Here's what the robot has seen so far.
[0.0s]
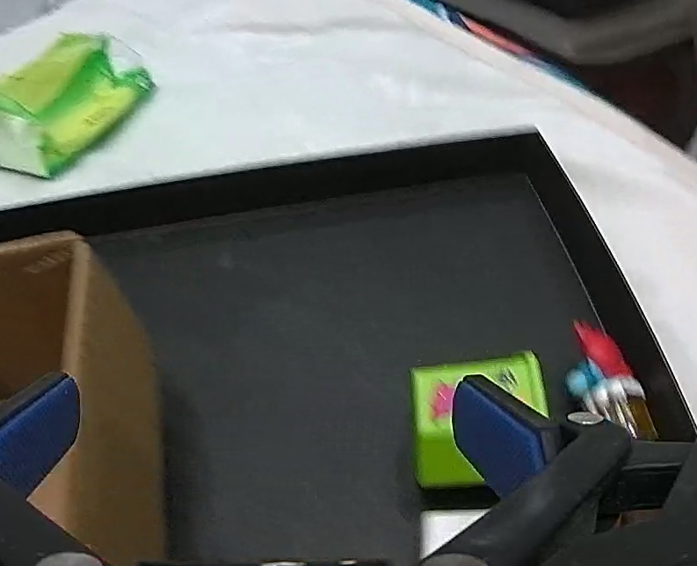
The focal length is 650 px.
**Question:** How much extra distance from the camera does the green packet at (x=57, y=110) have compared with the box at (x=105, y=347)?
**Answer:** 21.5 centimeters

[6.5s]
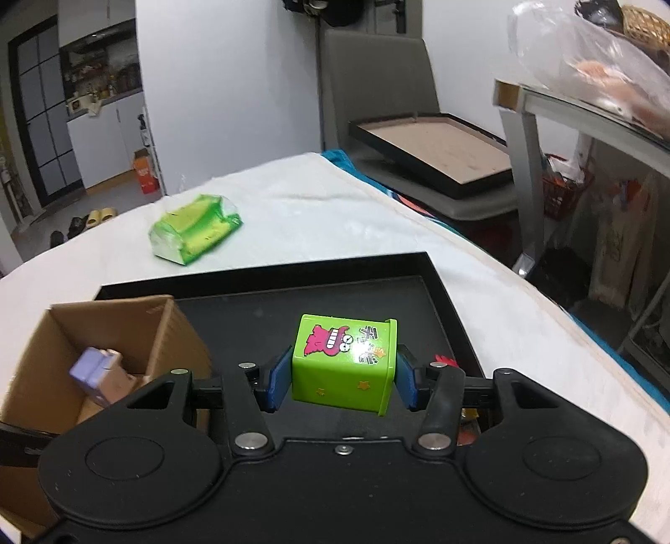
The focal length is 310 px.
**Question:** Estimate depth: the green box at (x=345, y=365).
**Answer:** 11.4 centimeters

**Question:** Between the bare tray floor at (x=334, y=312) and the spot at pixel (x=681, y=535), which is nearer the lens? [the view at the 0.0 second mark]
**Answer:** the spot at pixel (x=681, y=535)

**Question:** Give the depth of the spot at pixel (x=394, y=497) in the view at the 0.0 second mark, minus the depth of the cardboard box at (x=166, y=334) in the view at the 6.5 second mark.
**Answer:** 8.2 centimeters

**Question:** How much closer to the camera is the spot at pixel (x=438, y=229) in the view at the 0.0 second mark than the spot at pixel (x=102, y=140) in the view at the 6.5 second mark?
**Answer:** 133.8 centimeters

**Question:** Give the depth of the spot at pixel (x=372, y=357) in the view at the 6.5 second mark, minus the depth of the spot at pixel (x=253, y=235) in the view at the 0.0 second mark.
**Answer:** -22.8 centimeters

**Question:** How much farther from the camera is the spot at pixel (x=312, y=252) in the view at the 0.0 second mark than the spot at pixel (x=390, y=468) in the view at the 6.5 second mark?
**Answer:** 28.6 centimeters

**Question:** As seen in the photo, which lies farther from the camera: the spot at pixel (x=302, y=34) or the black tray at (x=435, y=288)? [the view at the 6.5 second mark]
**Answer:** the spot at pixel (x=302, y=34)

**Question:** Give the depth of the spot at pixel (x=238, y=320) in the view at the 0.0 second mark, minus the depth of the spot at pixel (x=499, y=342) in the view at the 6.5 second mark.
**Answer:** 4.7 centimeters

